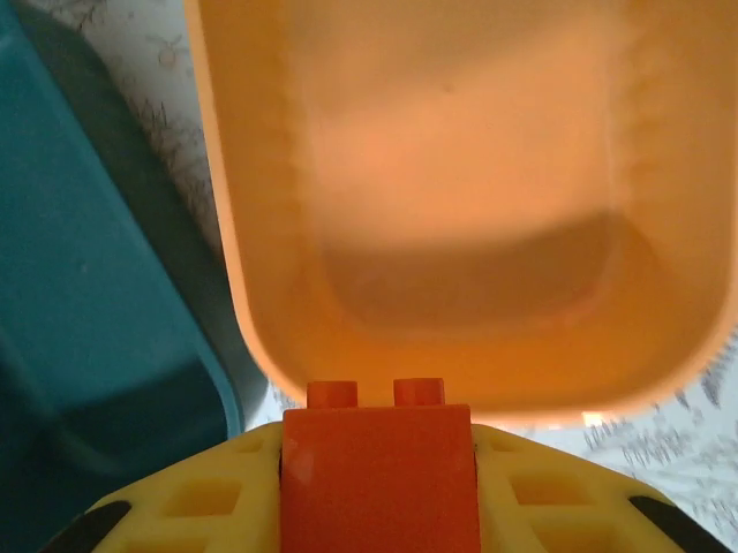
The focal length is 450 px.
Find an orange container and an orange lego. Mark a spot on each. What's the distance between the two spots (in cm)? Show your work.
Orange container: at (461, 173), depth ≈ 19.9 cm
Orange lego: at (377, 478), depth ≈ 6.6 cm
Offset in the image plane ≈ 8.5 cm
Depth offset = 19.9 - 6.6 = 13.3 cm
Straight-line distance = √(offset in the image plane² + depth offset²) = √(8.5² + 13.3²) = 15.8 cm
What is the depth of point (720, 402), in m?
0.205
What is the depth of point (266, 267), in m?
0.172
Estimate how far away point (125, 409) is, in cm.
24.4
